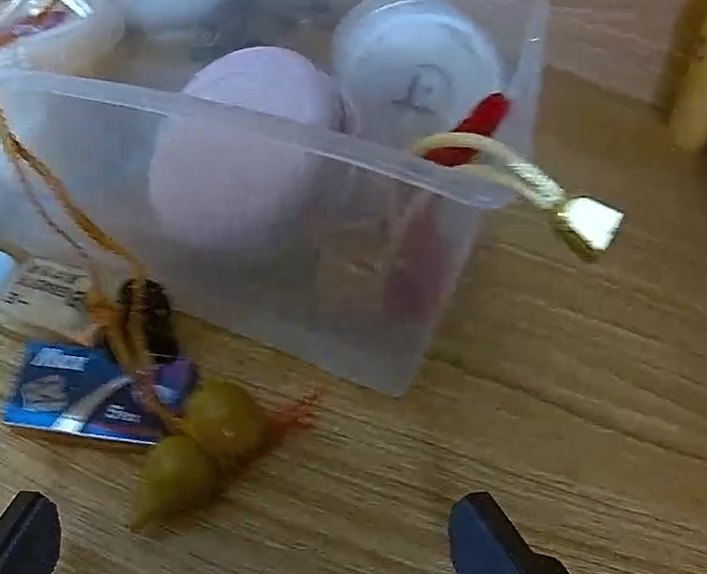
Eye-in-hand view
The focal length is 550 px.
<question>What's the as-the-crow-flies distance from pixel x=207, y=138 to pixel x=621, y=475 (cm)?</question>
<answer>13.5 centimetres.</answer>
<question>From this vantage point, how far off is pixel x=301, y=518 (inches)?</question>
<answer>4.7 inches.</answer>
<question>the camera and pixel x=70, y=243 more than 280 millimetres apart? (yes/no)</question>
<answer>No.</answer>
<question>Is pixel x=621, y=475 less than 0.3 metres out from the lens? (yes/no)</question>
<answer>Yes.</answer>
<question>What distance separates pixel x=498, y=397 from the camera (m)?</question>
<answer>0.150 metres.</answer>
